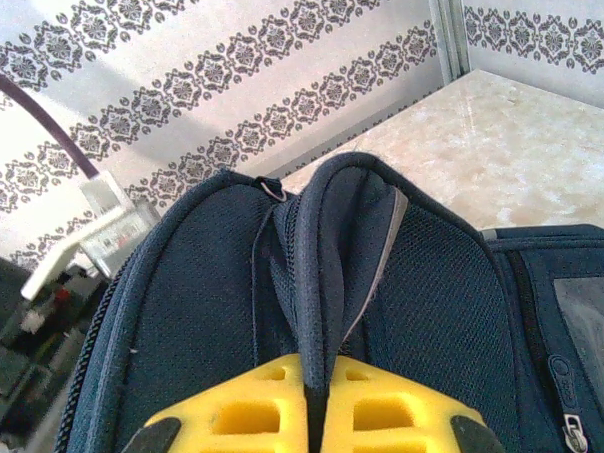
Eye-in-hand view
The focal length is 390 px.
Of point 34,402 and point 483,203, which lies nearer to the camera? point 34,402
What's the camera's distance to point 57,310 (centimetres)? Number only. 21.2
Looking at this photo, would you say point 434,192 is nearer to the camera than point 120,171? Reply YES or NO. YES
So how far is point 120,171 from point 434,192 (centimetres)? Number only. 52.8
I'd like to know which is nearer the camera: point 36,9 or point 132,192. point 36,9
